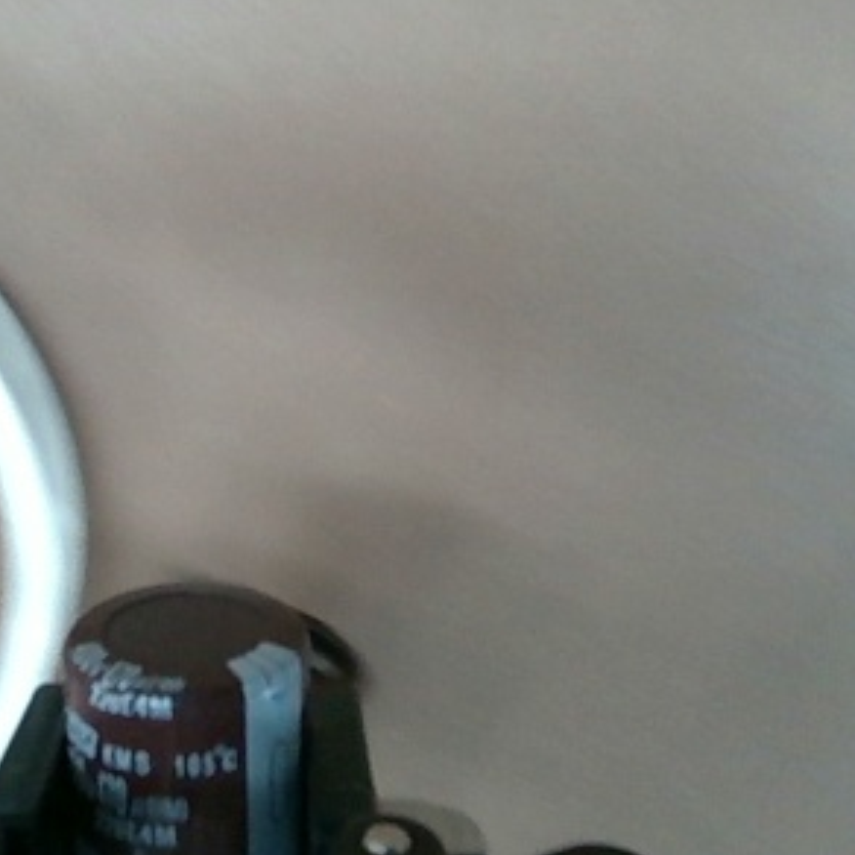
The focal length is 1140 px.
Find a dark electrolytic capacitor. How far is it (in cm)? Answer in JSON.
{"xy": [185, 671], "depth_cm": 13.0}
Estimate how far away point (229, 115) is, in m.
0.22
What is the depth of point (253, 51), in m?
0.21
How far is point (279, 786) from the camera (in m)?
0.13
